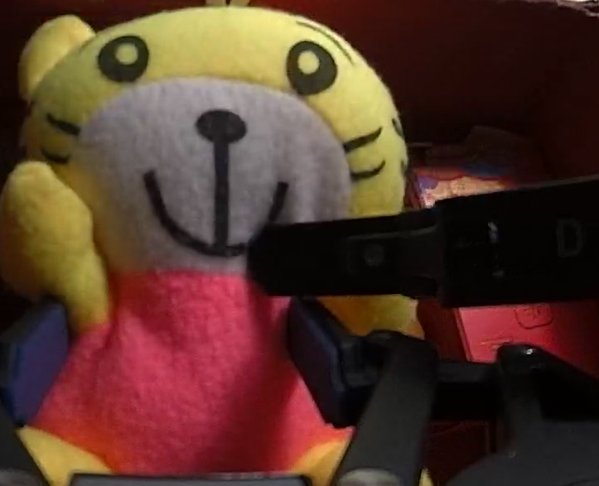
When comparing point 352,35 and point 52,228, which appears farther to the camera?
point 352,35

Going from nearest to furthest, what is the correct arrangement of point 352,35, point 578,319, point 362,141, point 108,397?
point 108,397
point 362,141
point 352,35
point 578,319

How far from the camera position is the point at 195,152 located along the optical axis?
147mm

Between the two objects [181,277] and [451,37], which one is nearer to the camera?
[181,277]

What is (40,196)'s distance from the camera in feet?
0.467

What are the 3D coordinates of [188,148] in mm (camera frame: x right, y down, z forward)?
(-27, -23, 147)

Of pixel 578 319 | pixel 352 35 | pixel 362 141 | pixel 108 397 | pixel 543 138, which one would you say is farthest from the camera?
pixel 543 138

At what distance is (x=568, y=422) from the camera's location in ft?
0.255

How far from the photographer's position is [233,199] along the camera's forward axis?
14.9 cm

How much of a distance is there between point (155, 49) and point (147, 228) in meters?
0.046

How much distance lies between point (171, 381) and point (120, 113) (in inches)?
2.64

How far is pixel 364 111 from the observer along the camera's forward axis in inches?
6.51

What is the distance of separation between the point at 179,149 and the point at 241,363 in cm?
5.4

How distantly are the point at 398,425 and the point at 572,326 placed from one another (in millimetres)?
224

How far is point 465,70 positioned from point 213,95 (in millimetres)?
166

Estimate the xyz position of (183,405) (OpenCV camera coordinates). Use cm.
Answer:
(-2.6, 3.9, 14.0)

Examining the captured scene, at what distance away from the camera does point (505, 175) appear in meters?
0.304

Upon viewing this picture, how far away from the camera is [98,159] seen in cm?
14.7

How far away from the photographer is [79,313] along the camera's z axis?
0.145m

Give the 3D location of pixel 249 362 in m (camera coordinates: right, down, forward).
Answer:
(-0.011, 0.028, 0.145)

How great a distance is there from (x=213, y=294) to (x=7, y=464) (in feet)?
0.285

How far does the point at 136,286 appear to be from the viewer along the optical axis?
0.148 meters
